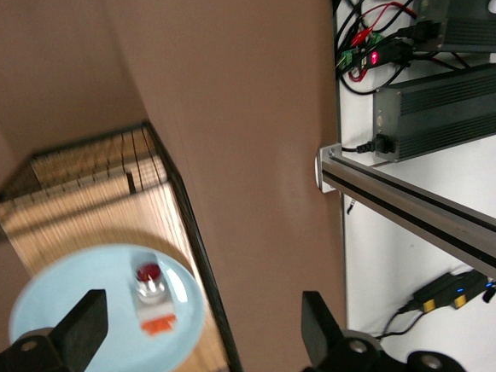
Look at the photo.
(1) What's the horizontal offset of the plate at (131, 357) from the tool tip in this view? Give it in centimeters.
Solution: 9.6 cm left
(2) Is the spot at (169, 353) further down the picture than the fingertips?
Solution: Yes
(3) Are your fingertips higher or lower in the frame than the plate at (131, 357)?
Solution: Higher
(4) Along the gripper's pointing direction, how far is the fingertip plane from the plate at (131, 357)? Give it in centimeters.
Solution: About 19.0 cm
